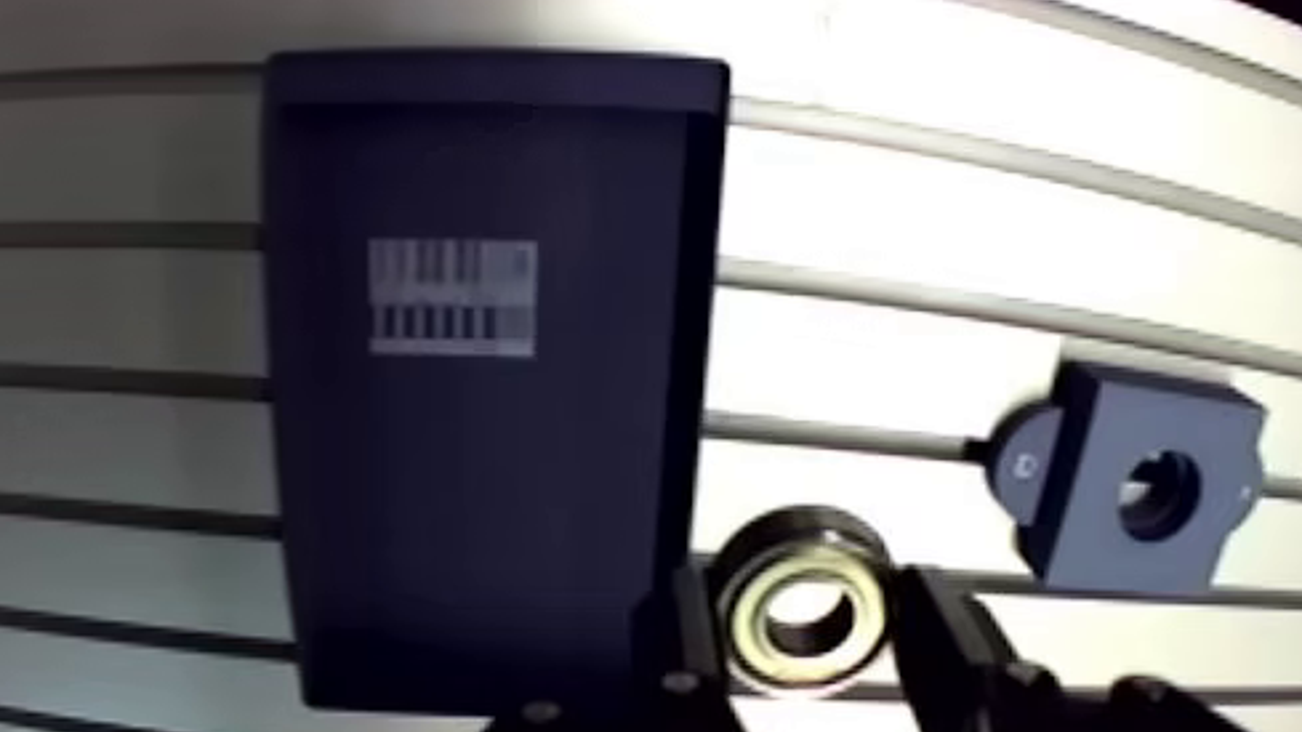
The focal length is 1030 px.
- What's the camera depth reading for the dark shallow tray at 493,368?
[1] 0.896 m
[2] 0.181 m
[3] 0.309 m
[4] 0.526 m
- [3]
- What's the camera depth reading for the housing at 1138,488?
[1] 0.237 m
[2] 0.343 m
- [2]
- What's the camera depth reading for the bearing at 810,605?
[1] 0.529 m
[2] 0.178 m
[3] 0.104 m
[4] 0.307 m
- [2]
- What's the camera depth reading for the white barcode label at 453,296?
[1] 1.367 m
[2] 0.638 m
[3] 2.928 m
[4] 0.298 m
- [4]
